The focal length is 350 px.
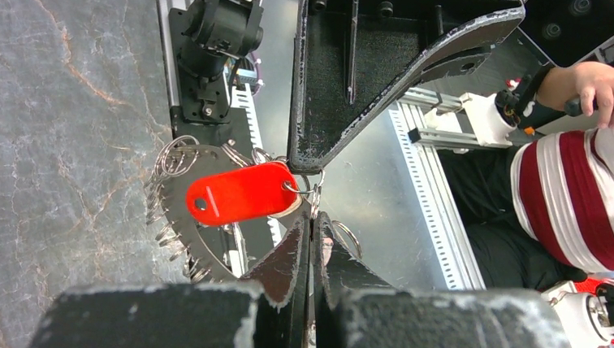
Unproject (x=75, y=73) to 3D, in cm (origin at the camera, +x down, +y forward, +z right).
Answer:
(-12.3, 43.5, -28.4)

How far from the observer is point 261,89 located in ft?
1.949

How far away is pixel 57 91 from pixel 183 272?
25.9cm

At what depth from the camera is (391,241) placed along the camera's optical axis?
0.620 m

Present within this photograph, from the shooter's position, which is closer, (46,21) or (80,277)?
(80,277)

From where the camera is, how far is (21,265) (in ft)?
1.107

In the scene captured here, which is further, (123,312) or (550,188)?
(550,188)

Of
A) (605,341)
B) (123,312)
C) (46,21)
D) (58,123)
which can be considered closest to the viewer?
(123,312)

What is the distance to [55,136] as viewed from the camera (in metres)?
0.397

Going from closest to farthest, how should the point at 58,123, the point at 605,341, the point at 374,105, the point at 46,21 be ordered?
the point at 374,105 → the point at 58,123 → the point at 46,21 → the point at 605,341

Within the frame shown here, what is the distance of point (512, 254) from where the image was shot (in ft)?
2.665

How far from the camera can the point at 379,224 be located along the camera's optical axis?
2.033 ft

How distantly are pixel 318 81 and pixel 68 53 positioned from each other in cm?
43.3

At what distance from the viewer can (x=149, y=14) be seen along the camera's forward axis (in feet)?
1.734

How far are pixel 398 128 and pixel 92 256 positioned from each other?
611 millimetres

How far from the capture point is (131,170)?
428 millimetres

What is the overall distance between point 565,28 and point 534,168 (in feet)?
2.591

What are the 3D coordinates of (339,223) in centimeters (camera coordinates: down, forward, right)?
(7.9, 56.1, 5.2)

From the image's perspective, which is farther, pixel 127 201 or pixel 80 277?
pixel 127 201

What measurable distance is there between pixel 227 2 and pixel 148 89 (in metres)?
0.163

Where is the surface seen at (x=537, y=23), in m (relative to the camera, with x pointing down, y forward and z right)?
(-0.080, 0.182, 0.123)

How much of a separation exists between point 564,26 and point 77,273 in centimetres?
44.4

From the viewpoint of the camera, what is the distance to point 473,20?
147mm
